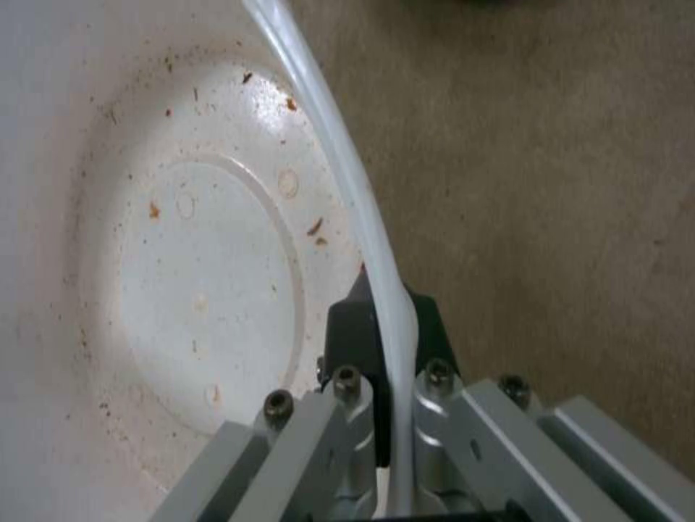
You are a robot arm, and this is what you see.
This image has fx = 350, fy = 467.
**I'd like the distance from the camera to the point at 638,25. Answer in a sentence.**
The camera is separated from the point at 638,25 by 54.9 centimeters.

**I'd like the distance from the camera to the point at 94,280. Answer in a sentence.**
The camera is separated from the point at 94,280 by 19.7 centimeters.

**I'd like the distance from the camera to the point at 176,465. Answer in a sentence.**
The camera is separated from the point at 176,465 by 19.6 centimeters.

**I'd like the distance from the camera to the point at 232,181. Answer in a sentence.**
The camera is separated from the point at 232,181 by 17.9 centimeters.

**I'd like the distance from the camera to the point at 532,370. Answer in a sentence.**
The camera is separated from the point at 532,370 by 64.9 centimeters.

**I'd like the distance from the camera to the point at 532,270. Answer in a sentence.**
The camera is separated from the point at 532,270 by 63.7 centimeters.

